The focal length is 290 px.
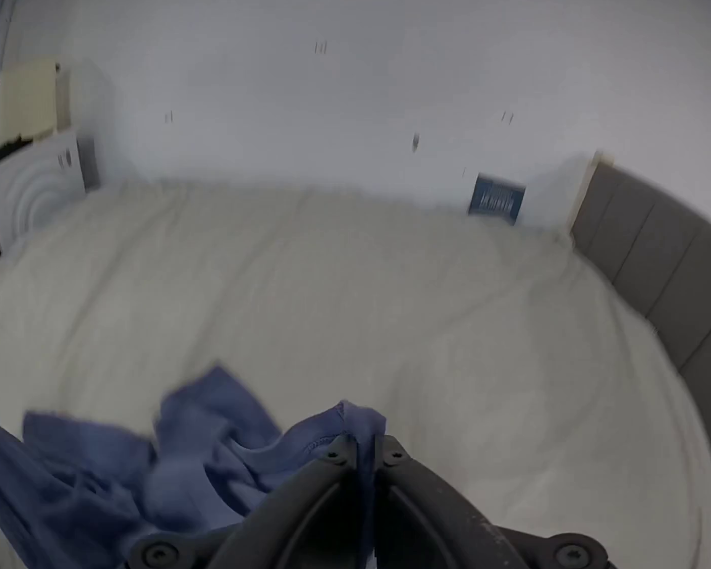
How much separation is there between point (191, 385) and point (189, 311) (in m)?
0.136

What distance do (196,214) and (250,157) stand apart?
1.326 feet

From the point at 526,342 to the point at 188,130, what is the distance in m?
1.289

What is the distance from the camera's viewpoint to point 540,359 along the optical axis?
1.104 ft

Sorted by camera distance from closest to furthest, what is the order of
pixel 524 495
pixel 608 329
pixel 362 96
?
pixel 524 495, pixel 608 329, pixel 362 96

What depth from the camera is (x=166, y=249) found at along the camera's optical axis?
520mm

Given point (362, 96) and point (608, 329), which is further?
point (362, 96)

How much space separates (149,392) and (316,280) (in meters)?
0.295

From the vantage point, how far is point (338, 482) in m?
0.070

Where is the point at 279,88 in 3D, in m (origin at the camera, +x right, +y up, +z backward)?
(-0.263, 0.665, -0.813)

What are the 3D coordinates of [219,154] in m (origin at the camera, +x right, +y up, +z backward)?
(-0.527, 0.511, -0.969)

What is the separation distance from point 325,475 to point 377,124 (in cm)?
95.9

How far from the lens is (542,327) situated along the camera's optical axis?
1.273ft

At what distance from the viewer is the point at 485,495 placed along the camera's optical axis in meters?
0.203

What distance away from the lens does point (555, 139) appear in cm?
72.1

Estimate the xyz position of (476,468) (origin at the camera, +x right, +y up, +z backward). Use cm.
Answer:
(11.9, -18.0, -22.6)

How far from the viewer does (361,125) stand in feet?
2.782

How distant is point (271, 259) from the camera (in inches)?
19.91

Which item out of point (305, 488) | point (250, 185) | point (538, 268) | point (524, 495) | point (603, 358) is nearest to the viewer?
point (305, 488)

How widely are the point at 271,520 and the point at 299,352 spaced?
0.956 ft

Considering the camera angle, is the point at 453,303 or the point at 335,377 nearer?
the point at 335,377

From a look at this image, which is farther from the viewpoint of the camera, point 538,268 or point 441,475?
point 538,268

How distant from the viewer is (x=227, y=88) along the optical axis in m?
0.825
